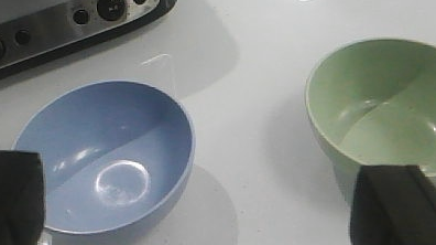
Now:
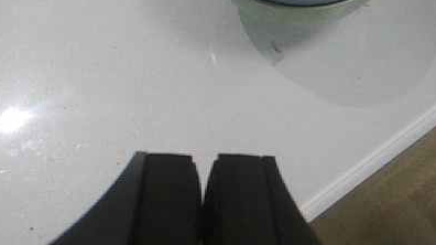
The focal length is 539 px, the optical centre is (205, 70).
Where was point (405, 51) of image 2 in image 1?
out of view
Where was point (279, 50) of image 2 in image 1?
hidden
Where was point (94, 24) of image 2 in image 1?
[198, 171]
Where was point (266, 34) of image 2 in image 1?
hidden
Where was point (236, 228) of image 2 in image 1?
on the gripper
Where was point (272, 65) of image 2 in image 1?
hidden
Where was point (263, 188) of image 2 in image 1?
on the gripper
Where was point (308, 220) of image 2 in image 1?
out of view
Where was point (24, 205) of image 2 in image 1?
out of view
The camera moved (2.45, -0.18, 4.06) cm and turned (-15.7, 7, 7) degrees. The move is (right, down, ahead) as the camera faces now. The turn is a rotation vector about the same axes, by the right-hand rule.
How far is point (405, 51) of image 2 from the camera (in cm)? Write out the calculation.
Match in image 1: out of view, so can't triangulate
Depth ≈ 37.2 cm
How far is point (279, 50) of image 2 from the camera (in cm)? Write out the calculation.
Match in image 1: hidden, so can't triangulate
Depth ≈ 37.6 cm
